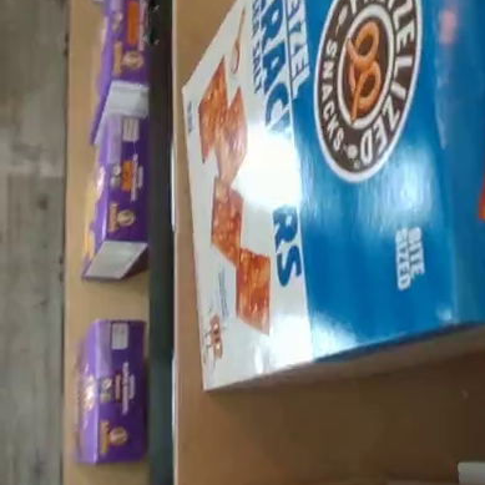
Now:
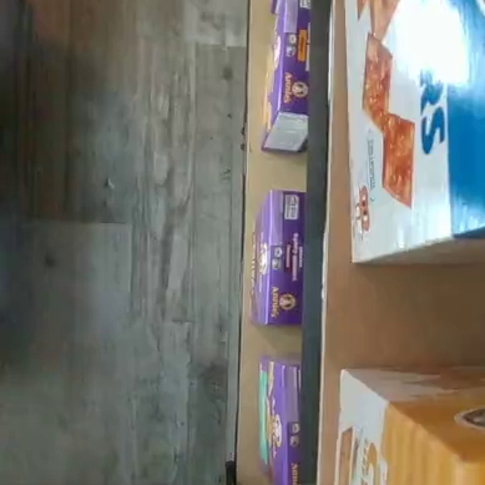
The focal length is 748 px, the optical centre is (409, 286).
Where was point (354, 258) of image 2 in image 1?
[206, 386]
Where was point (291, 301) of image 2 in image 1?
[122, 434]
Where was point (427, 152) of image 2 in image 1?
[283, 284]
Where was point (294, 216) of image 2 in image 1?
[124, 345]
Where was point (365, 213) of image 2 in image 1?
[218, 342]
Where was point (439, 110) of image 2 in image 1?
[294, 247]
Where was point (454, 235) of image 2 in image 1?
[315, 359]
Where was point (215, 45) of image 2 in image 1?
[28, 175]
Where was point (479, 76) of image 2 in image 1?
[331, 221]
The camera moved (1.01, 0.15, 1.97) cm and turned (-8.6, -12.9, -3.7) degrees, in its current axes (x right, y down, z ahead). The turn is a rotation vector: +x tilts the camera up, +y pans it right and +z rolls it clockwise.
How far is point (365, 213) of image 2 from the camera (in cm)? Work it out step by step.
Match in image 1: (218, 342)
Lens distortion: small
Corrected for the turn = (218, 342) rotated by (8.6, 12.9, 3.7) degrees = (391, 222)
Shift in x = 391 − 365 = 26 px
Pixels from centre = 391 − 409 = -18 px
Depth = (focal length × move right − pixels from centre × move ahead) / shift = (748 × 1.01 − (-18) × 1.97) / 26 = (755.48 − (-35.46)) / 26 = 790.94 / 26 = 30.4 cm
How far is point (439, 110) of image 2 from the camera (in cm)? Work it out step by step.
Match in image 1: (294, 247)
Lens distortion: small
Corrected for the turn = (294, 247) rotated by (8.6, 12.9, 3.7) degrees = (469, 131)
Shift in x = 469 − 439 = 30 px
Pixels from centre = 469 − 409 = 60 px
Depth = (focal length × move right − pixels from centre × move ahead) / shift = (748 × 1.01 − 60 × 1.97) / 30 = (755.48 − 118.2) / 30 = 637.28 / 30 = 21.2 cm
